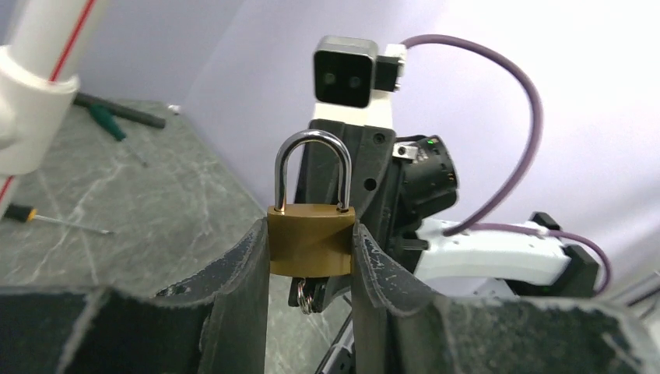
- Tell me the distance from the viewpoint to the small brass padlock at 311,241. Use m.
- The camera is 0.139 m from the small brass padlock at 311,241.
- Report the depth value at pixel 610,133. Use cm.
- Estimated at 60.1 cm.
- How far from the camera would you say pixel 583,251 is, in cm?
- It's 37.6 cm away.
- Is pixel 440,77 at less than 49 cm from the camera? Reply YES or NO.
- NO
